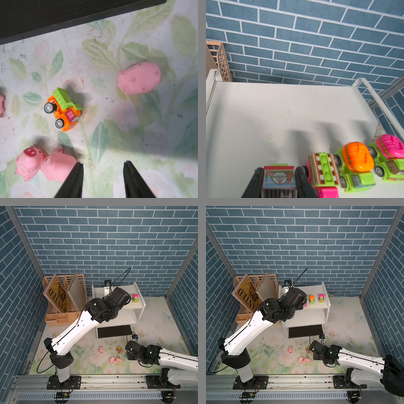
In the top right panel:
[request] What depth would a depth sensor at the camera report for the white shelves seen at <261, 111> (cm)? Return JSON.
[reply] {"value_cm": 16.7}
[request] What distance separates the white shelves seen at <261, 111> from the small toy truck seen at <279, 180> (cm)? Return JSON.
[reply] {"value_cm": 11.3}
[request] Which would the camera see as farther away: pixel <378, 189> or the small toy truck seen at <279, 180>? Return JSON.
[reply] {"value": "pixel <378, 189>"}
